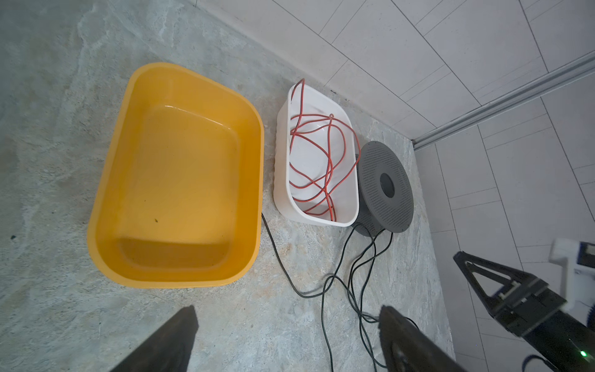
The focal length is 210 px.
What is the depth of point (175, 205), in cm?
27.5
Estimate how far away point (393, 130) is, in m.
0.692
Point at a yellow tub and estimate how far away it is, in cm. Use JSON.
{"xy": [174, 230], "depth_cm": 26.7}
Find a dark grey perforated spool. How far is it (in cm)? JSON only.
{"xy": [383, 180], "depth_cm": 47.0}
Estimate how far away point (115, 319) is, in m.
0.220
